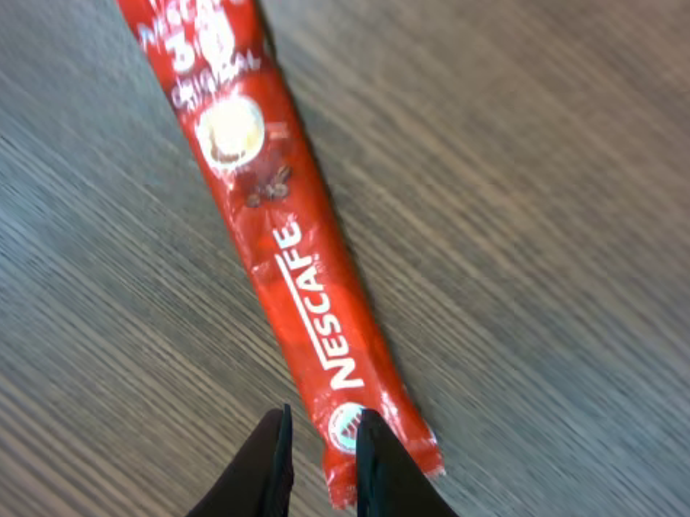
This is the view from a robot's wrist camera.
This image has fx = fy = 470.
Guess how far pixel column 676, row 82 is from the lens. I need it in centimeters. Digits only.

11.7

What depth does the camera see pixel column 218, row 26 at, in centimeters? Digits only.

11.4

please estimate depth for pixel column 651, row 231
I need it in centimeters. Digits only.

12.3

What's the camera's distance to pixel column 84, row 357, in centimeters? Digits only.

14.2

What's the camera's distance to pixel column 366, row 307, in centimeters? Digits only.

12.8

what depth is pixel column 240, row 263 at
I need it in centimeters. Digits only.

13.3

